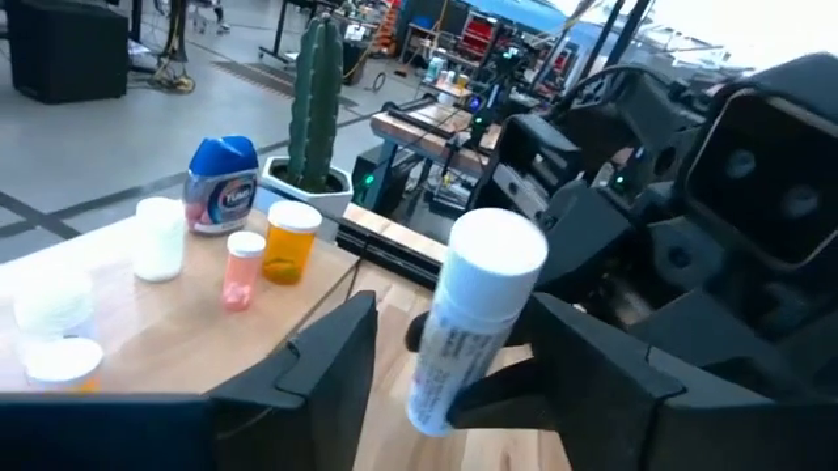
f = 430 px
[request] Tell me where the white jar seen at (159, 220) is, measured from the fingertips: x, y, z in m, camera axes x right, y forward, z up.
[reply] (-0.209, 0.209, 0.033)
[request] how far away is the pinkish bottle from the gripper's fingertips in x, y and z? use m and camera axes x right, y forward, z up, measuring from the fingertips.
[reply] (-0.145, 0.215, 0.016)
